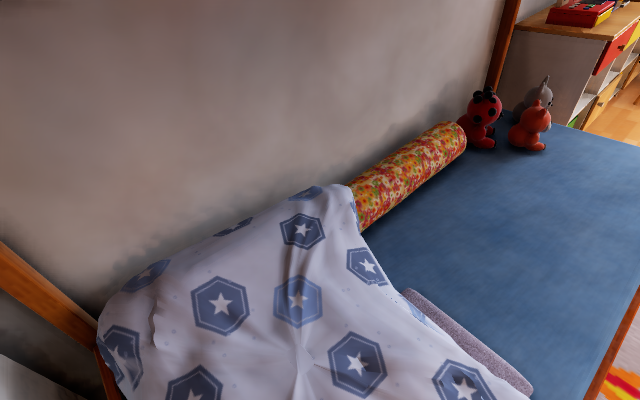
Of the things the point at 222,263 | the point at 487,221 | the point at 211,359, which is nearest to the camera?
the point at 211,359

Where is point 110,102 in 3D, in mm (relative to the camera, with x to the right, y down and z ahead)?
(-415, -193, 620)

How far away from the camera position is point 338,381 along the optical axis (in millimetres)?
582

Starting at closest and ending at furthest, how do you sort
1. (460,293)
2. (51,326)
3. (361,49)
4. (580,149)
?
(51,326), (460,293), (361,49), (580,149)

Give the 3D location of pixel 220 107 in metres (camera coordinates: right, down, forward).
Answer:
(-0.246, -0.229, 0.775)

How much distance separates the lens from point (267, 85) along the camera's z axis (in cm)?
83.4

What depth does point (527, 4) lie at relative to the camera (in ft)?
5.297

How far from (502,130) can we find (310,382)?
1458mm

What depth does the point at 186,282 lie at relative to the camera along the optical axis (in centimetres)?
65.2

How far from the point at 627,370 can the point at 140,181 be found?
1627 mm

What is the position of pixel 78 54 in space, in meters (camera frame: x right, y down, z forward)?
(-0.428, -0.258, 0.556)

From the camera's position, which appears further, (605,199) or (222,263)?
(605,199)

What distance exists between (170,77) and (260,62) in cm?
22.5

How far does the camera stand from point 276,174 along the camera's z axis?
1.003 metres

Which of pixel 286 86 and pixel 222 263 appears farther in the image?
pixel 286 86

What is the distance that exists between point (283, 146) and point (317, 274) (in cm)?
42.9

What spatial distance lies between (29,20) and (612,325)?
1394mm

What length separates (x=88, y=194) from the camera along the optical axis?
670mm

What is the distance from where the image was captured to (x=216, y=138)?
0.807 meters

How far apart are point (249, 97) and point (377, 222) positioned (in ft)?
2.050

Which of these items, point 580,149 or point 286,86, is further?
point 580,149

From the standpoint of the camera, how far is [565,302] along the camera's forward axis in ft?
2.822

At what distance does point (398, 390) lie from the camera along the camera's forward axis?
1.861 ft
